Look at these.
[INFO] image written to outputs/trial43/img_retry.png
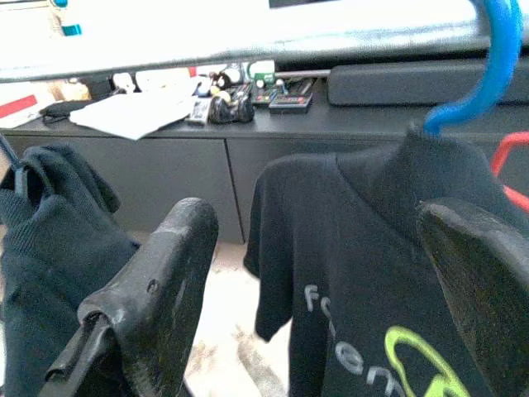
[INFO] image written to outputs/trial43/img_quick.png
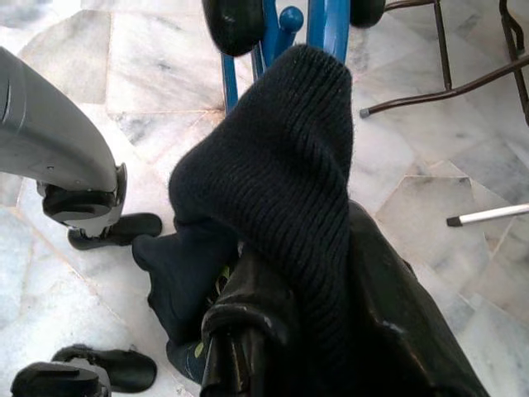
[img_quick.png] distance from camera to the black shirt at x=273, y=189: 6.2 cm
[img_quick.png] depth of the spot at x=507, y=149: 102.2 cm
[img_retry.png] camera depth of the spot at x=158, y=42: 16.8 cm
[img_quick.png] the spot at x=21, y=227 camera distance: 71.3 cm
